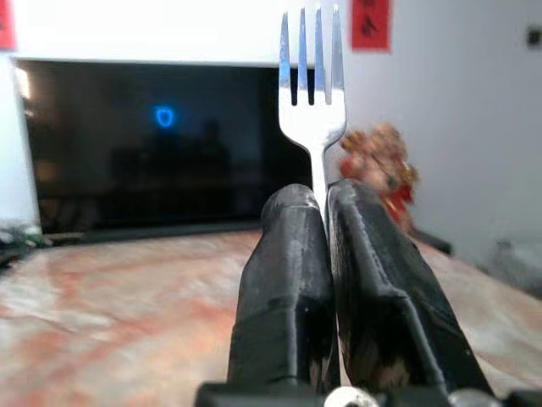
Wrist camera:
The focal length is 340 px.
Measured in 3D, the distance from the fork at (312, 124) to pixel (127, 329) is 43.8cm.
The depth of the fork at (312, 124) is 11.5cm.
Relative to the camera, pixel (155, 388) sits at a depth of 34.2cm.
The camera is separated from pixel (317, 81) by 12.2cm.
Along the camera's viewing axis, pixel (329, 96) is 12.1cm out.
